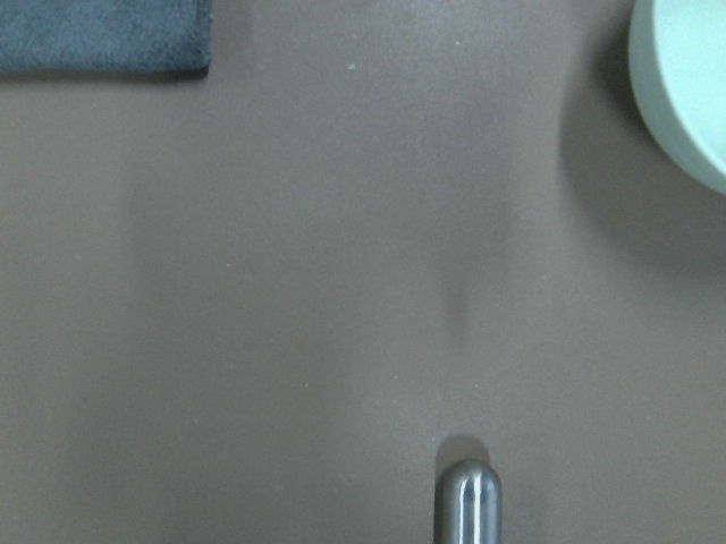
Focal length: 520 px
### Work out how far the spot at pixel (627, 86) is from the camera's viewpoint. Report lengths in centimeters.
22.8

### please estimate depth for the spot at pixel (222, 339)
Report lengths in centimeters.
23.3

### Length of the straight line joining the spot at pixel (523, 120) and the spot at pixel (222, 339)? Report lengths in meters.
0.164

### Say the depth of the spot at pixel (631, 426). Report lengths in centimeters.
23.9

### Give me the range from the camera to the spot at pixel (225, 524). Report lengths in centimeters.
23.8

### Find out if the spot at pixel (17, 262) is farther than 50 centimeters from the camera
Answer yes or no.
No

